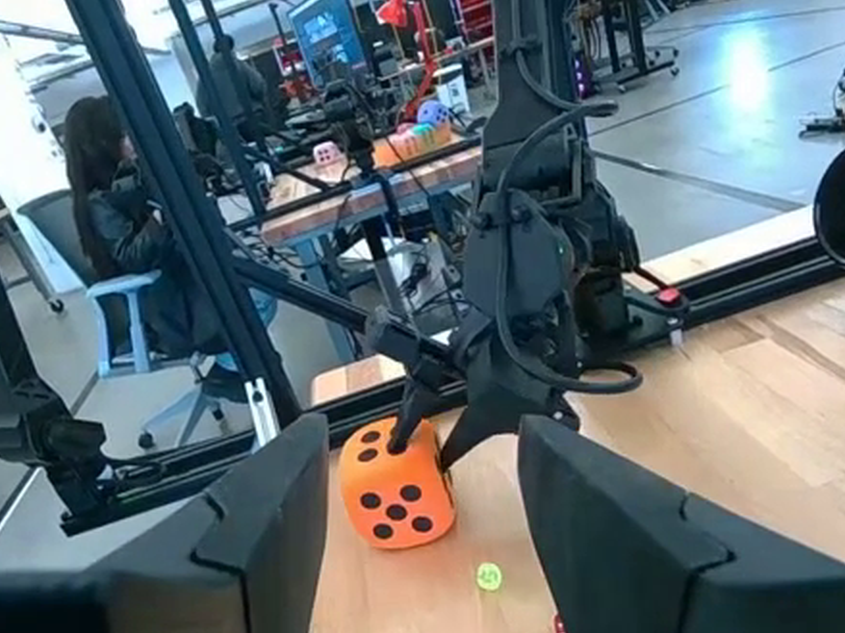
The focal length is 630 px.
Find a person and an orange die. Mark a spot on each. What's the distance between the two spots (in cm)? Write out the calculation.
Person: at (128, 206), depth ~ 205.9 cm
Orange die: at (395, 491), depth ~ 49.3 cm
Difference in the image plane ~ 98.4 cm
Depth difference = 205.9 - 49.3 = 156.6 cm
Distance = sqrt(difference in the image plane**2 + depth difference**2) = sqrt(98.4**2 + 156.6**2) = 184.9 cm
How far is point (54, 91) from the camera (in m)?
5.033
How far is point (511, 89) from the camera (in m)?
0.426
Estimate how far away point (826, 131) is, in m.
3.298
